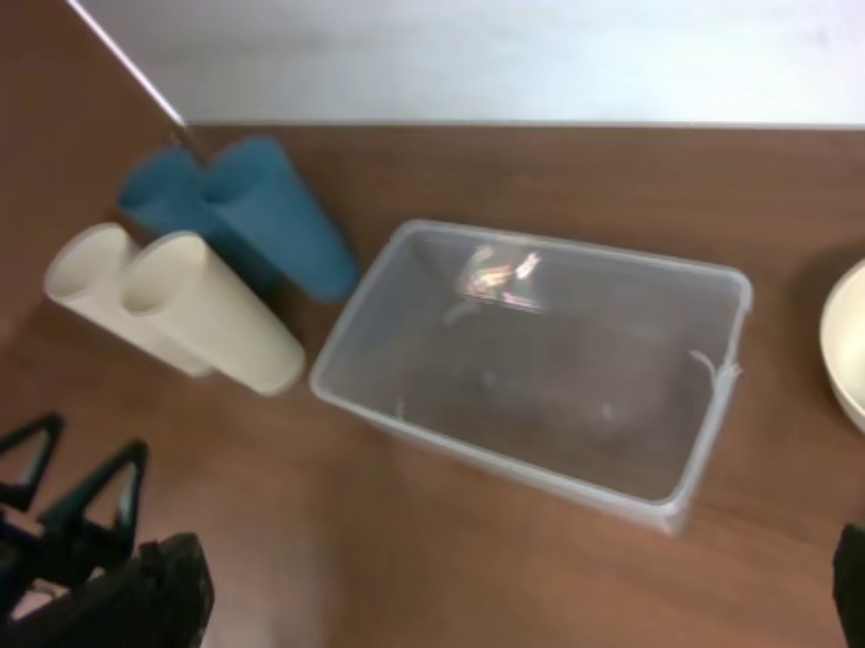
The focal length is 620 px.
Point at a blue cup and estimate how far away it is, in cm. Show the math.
Location: (255, 192)
Edges: (257, 250), (311, 196)
Size in the image = √((311 - 257)² + (250 - 196)²) = 76 px
True size ≈ 7.6 cm
Depth = focal length · true size / size in the image = 620 · 7.6 / 76 = 62.0 cm
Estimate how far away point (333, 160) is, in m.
0.842
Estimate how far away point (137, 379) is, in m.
0.730
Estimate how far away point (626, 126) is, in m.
0.701
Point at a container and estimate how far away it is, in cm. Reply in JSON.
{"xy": [531, 350], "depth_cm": 57.6}
